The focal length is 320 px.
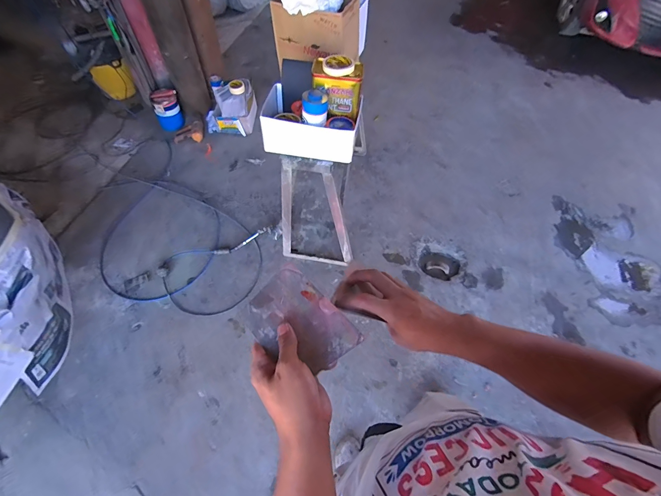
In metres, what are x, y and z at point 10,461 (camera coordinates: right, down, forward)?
(-1.290, 0.861, 1.282)

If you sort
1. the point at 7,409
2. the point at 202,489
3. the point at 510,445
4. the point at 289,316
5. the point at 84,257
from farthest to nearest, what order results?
the point at 84,257, the point at 7,409, the point at 202,489, the point at 289,316, the point at 510,445

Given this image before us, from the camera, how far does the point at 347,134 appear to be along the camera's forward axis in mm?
1083

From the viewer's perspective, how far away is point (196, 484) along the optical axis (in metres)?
1.183

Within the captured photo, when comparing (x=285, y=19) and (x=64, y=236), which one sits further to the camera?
(x=64, y=236)

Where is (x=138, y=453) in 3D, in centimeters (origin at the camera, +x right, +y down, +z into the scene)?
(-74.6, 79.8, 123.7)

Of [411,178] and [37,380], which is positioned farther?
[411,178]

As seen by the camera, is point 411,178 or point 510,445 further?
point 411,178

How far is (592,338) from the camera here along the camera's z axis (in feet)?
5.328

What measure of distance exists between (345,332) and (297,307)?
7.0cm

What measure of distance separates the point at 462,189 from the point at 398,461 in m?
2.130

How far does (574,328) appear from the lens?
1650 mm

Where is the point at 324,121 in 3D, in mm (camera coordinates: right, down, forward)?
(-20, -437, 1101)

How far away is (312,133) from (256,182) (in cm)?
108.8

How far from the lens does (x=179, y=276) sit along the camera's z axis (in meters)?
1.676

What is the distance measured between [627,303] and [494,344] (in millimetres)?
1981

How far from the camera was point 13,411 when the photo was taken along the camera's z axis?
1.346m

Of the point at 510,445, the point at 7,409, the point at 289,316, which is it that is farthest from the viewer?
the point at 7,409

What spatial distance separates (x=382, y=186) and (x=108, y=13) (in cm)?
206.0

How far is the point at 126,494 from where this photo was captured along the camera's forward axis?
1.172 metres

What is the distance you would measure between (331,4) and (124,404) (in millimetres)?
1830

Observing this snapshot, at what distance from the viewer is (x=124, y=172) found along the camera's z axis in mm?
2165

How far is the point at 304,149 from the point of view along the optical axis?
115.9cm
